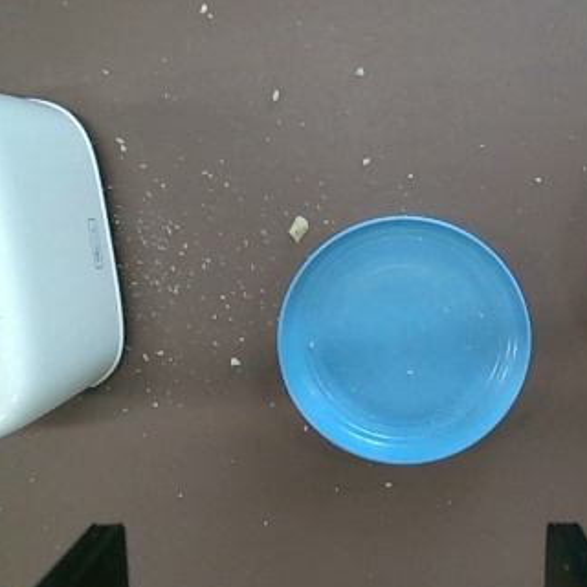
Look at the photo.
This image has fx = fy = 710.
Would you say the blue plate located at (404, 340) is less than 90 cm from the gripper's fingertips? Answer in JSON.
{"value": true}

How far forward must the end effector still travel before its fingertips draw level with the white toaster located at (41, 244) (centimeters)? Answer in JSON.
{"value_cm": 29.2}

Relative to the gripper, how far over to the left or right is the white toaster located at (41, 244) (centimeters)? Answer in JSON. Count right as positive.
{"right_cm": -20.9}

